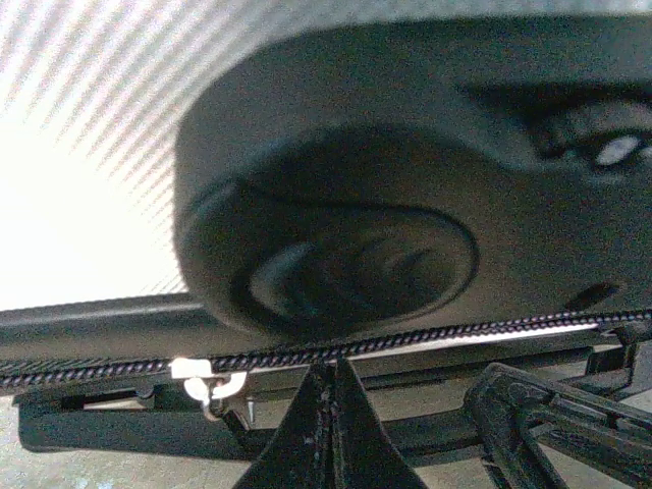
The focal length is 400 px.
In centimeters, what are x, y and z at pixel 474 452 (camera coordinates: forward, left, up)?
(10.3, -3.8, -5.4)

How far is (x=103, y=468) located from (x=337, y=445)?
5.75 inches

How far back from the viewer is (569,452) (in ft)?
0.334

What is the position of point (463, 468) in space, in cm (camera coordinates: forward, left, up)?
(16.0, -5.5, -9.1)

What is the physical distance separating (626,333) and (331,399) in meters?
0.104

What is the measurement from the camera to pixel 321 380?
3.14 inches

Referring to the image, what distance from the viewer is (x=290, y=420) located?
0.214ft

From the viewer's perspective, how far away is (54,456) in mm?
158

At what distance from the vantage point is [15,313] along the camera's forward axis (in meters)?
0.074

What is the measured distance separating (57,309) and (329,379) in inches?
2.12

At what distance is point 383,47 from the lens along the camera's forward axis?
0.043 metres

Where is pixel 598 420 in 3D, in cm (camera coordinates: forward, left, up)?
(9.6, -6.6, -4.3)

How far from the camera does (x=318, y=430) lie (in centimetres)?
6.2

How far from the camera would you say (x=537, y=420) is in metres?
0.103

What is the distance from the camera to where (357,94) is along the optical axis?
0.043 meters

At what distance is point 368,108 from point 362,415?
0.049m
